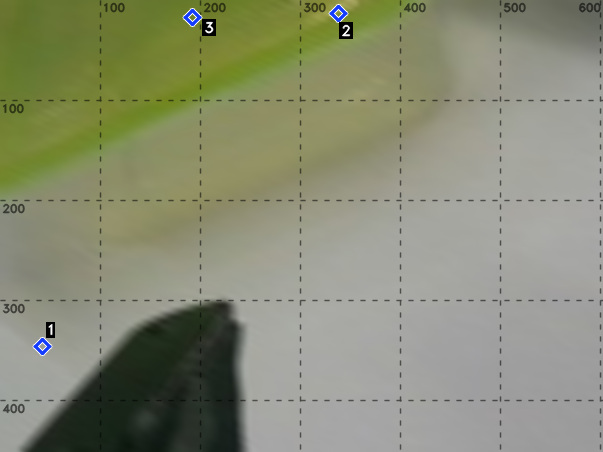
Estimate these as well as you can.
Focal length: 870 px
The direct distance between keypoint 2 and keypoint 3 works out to 4.6 cm.
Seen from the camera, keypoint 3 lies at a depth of 23.7 cm.
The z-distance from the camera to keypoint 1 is 26.4 cm.
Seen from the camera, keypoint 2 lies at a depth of 20.9 cm.
